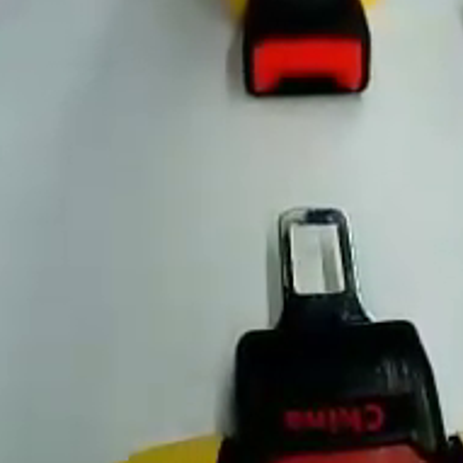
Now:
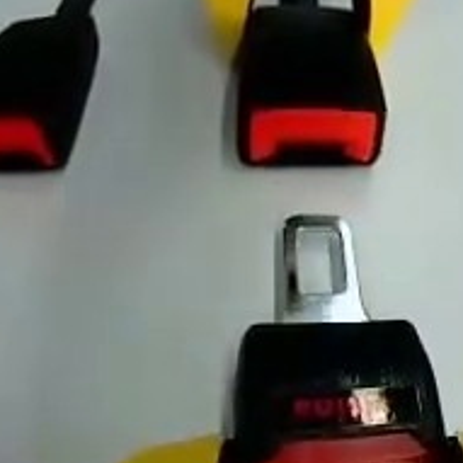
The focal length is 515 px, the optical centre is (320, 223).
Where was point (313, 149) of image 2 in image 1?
moved
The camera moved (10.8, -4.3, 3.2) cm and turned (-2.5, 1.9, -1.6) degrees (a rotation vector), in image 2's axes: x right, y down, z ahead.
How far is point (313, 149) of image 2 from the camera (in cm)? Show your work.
Same point in image 1: it moved, so can't triangulate
Depth ~ 17.8 cm
